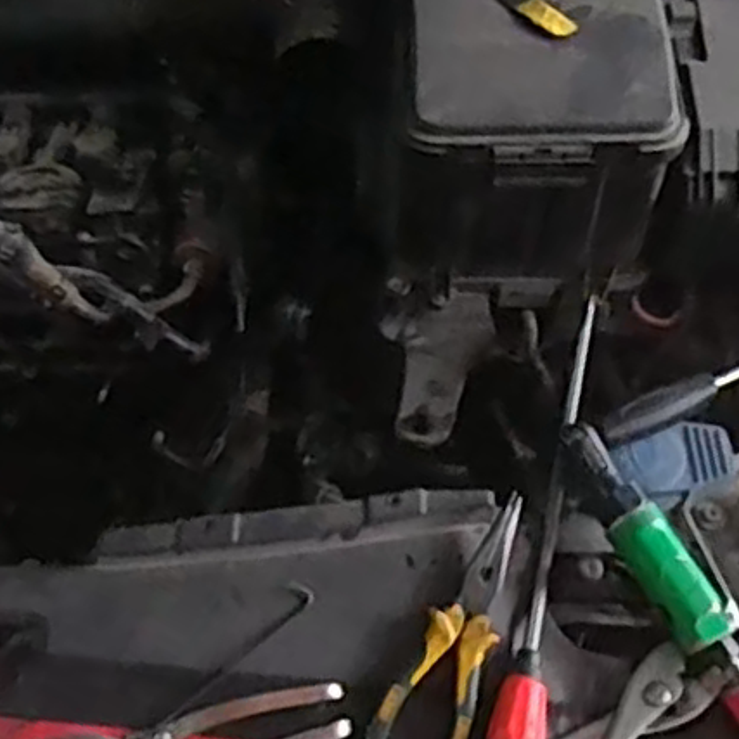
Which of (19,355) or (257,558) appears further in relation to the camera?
(19,355)

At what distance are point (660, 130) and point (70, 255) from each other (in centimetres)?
50.1

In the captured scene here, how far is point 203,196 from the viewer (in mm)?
887

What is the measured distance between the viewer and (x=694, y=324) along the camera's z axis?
87.1cm

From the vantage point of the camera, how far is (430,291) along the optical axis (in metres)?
0.850

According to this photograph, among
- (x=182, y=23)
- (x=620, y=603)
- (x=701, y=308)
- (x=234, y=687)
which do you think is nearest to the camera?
(x=234, y=687)

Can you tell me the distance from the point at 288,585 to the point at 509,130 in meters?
0.352

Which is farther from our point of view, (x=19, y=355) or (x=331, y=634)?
(x=19, y=355)

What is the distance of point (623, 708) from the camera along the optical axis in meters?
0.591

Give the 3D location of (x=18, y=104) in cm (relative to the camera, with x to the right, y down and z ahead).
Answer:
(-34.3, -25.8, 96.4)

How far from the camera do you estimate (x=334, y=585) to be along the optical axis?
61.4cm

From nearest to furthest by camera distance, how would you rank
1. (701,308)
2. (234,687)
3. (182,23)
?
1. (234,687)
2. (701,308)
3. (182,23)

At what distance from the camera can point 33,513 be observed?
1104 millimetres

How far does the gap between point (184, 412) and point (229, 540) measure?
38.0cm

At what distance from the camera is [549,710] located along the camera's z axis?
597 mm

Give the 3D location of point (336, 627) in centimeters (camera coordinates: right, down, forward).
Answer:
(-2.0, 15.7, 60.3)

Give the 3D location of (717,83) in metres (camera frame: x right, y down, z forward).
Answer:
(0.265, -0.218, 0.804)

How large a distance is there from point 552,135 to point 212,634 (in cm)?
41.4

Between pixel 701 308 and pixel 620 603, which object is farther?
pixel 701 308

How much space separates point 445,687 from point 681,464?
8.44 inches

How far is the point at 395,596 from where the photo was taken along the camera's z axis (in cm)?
61.2

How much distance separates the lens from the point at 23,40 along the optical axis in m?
1.040

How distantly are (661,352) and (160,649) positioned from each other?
0.507 metres
